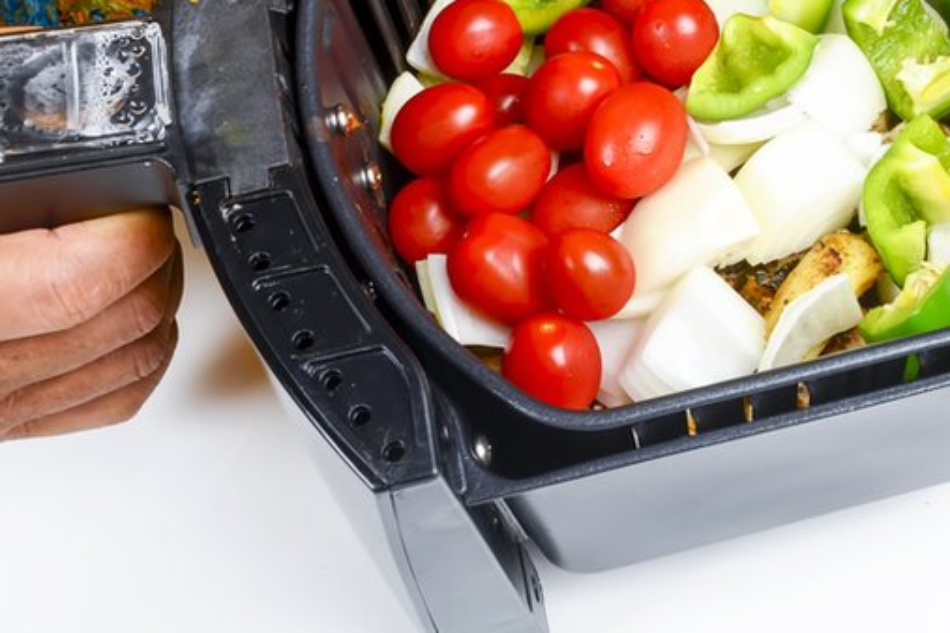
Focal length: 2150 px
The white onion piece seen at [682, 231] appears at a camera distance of 0.557 m.
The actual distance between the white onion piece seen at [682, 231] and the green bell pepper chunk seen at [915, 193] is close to 0.061 m.
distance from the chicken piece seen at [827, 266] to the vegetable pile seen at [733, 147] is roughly 0.054 m
